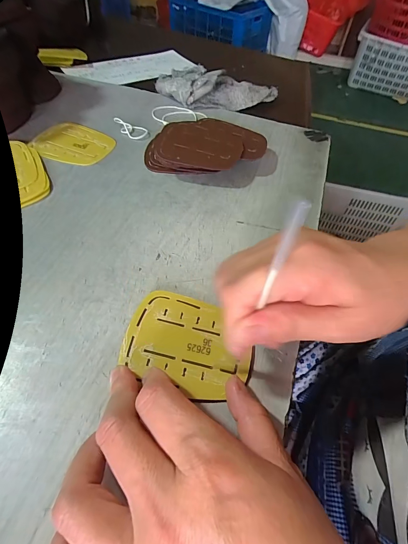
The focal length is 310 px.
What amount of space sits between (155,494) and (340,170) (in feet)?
6.62

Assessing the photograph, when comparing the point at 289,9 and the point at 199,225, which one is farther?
the point at 289,9

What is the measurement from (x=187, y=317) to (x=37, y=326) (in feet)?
0.34

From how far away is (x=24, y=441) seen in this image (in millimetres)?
171

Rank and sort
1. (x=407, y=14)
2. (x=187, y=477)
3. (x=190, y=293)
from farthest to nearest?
(x=407, y=14)
(x=190, y=293)
(x=187, y=477)

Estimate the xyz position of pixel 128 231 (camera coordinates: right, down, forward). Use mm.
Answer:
(-68, -36, 276)

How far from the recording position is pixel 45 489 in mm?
159

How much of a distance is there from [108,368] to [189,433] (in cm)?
8.9

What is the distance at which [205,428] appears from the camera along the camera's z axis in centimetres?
13.3

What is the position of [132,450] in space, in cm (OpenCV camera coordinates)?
(-3.1, 7.7, 13.4)

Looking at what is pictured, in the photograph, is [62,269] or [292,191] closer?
[62,269]

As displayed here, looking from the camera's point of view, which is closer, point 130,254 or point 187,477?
point 187,477

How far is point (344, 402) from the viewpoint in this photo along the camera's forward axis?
26.9 cm

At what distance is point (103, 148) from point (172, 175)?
88 millimetres

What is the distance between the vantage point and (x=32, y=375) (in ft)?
0.64

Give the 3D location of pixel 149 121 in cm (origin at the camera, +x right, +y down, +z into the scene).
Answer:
(-6.9, -19.1, 39.2)

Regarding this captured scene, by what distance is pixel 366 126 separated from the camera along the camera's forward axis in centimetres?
207.6

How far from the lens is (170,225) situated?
0.28 m

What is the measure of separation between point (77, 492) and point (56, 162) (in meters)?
0.30

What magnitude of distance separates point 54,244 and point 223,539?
9.16 inches

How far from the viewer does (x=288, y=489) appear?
4.96 inches

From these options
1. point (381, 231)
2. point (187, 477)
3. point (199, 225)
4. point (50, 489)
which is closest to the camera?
point (187, 477)

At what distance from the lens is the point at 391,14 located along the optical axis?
1.96m
